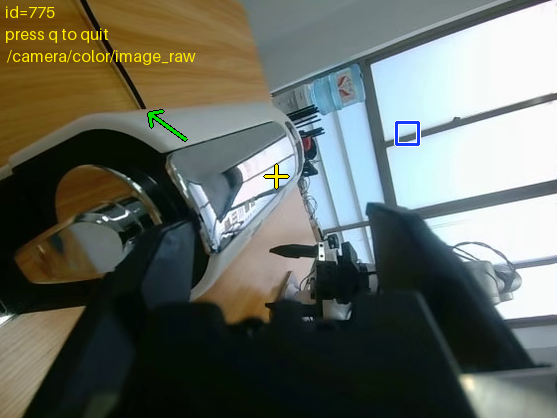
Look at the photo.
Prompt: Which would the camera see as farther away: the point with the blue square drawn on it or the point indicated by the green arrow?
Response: The farther one is the point with the blue square drawn on it.

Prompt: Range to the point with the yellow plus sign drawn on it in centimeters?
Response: Roughly 21.9 centimetres from the viewpoint.

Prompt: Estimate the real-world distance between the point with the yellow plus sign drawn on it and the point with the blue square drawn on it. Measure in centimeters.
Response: It comes to 236.8 centimetres.

